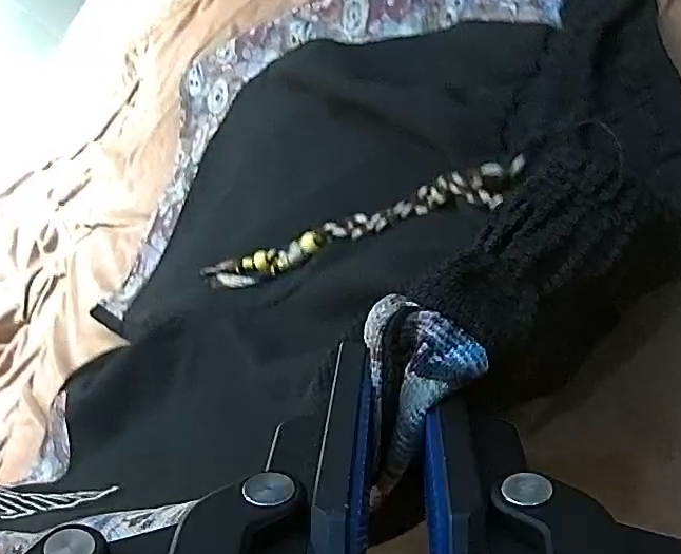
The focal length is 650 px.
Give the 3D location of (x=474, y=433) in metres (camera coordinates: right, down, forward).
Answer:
(0.020, 0.024, 0.099)

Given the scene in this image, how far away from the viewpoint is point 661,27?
261 mm

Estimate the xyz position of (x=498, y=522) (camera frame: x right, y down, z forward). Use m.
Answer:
(0.019, 0.032, 0.080)

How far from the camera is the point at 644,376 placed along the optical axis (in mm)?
202

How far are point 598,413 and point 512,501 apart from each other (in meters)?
0.145

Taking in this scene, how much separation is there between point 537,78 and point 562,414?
14.3 centimetres

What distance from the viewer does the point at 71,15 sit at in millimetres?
1489

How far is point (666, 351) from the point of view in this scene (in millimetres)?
199

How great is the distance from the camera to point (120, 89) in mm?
1010

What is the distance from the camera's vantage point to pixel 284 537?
80 millimetres

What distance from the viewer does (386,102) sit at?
0.336m

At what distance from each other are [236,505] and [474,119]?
0.237m

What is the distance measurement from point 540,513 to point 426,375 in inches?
1.43

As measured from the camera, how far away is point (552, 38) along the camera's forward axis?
0.912 ft

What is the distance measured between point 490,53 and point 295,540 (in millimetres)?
278

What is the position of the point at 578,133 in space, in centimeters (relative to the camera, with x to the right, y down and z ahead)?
(8.9, -5.3, 23.5)

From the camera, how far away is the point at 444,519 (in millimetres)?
81

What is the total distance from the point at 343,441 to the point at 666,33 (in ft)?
0.831
